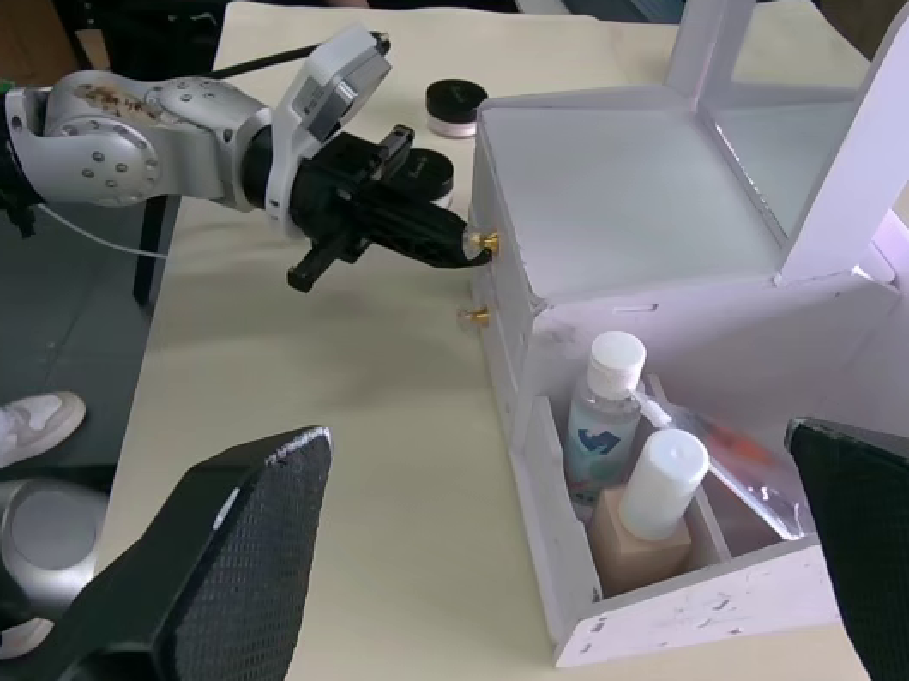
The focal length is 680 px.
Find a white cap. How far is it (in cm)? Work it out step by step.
Position in the image: (671, 469)
Edge pixels: (634, 470), (690, 498)
Apparent size = √((690 − 634)² + (498 − 470)²) = 63 px
Actual size ≈ 2.3 cm
Distance = focal length × actual size ÷ apparent size = 680 × 2.3 ÷ 63 = 24.8 cm
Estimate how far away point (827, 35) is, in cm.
78.0
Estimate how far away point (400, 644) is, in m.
0.305
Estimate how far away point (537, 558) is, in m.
0.329
